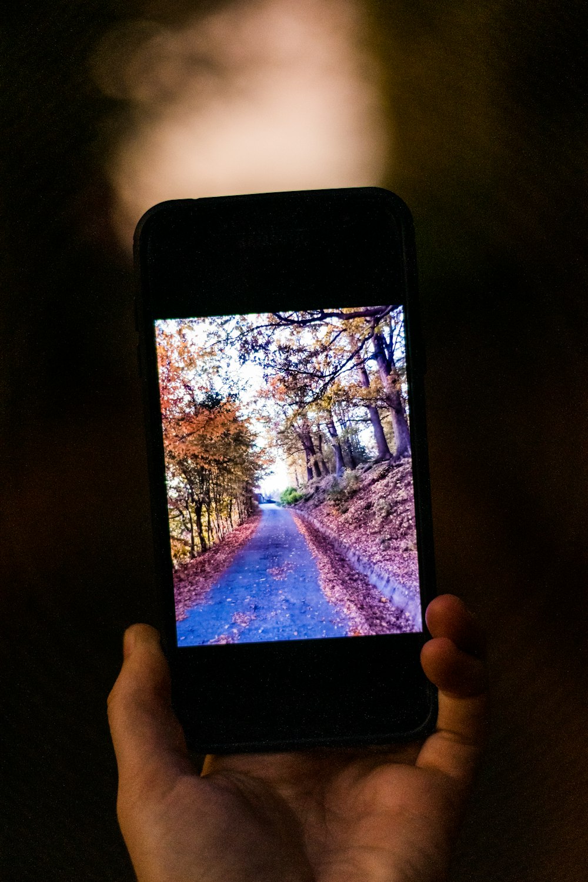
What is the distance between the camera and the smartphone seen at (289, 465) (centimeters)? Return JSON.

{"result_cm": 16.6}

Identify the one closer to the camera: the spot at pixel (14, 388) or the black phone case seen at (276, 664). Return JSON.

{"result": "black phone case seen at (276, 664)"}

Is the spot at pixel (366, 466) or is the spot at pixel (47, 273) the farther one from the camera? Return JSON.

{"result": "spot at pixel (47, 273)"}

